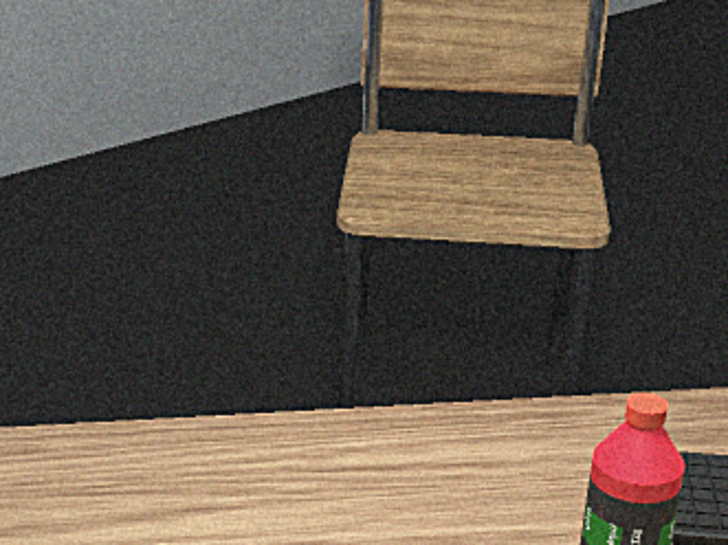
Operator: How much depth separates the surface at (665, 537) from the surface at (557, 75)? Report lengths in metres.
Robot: Approximately 1.63 m.
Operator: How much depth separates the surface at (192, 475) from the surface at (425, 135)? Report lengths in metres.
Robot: Approximately 1.54 m.
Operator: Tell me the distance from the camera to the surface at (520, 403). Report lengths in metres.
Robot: Approximately 1.53 m.
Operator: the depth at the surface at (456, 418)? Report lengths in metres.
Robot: Approximately 1.50 m.
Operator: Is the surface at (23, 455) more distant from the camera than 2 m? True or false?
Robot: False.
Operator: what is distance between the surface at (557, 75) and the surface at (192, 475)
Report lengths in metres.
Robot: Approximately 1.64 m.
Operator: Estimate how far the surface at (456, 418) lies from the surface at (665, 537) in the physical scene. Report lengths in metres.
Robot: Approximately 0.31 m.
